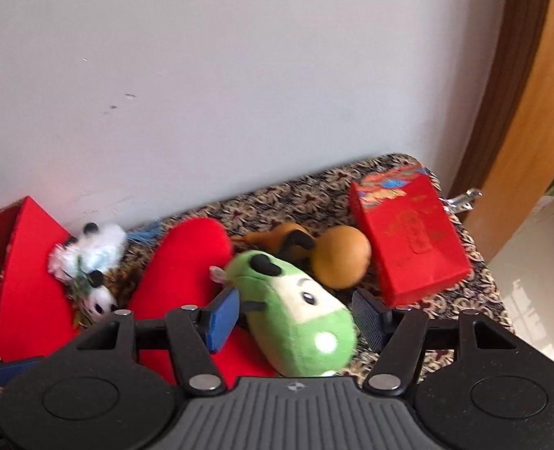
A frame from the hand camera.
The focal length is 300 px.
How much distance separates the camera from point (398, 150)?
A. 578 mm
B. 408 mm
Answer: B. 408 mm
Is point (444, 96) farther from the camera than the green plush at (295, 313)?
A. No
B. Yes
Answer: B. Yes
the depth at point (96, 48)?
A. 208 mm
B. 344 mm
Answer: A. 208 mm
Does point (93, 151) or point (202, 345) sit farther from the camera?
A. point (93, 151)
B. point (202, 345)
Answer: A. point (93, 151)
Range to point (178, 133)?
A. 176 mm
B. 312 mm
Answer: B. 312 mm
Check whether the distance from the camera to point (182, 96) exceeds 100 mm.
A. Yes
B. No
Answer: A. Yes
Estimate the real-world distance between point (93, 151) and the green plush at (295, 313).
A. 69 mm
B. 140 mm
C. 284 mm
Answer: C. 284 mm
